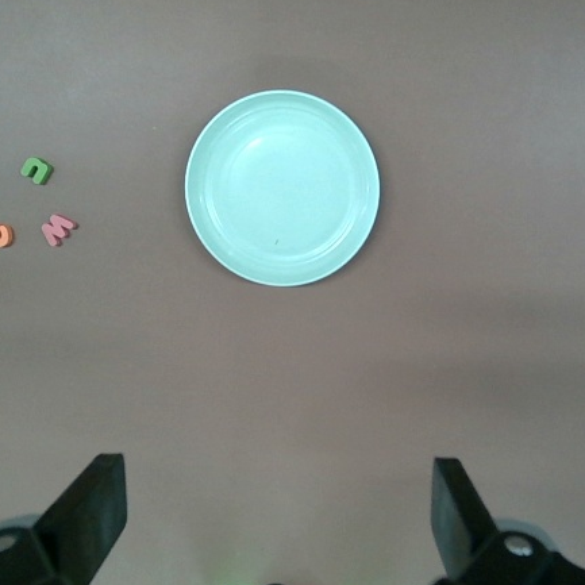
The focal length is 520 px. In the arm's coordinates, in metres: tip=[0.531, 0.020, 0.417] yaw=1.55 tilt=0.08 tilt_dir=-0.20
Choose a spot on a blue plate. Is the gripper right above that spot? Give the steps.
Blue plate: pixel (283, 188)
Spot straight below the gripper: (309, 261)
Offset right in the image: about -0.027 m
Offset up in the image: about 0.078 m
Image right, in the arm's axes = (cos(yaw), sin(yaw)) = (cos(1.55), sin(1.55)) = (0.021, 1.000)
Image up, in the arm's axes = (-sin(yaw), cos(yaw)) = (-1.000, 0.021)
Move = offset right * image right + offset up * image up = -0.027 * (0.021, 1.000) + 0.078 * (-1.000, 0.021) = (-0.079, -0.025) m
New position = tip + move = (0.531, 0.020) + (-0.079, -0.025) = (0.452, -0.005) m
Length of the move = sqrt((-0.079)^2 + (-0.025)^2) = 0.083 m
Lined up (within 0.02 m)? 0.083 >= 0.02, so no
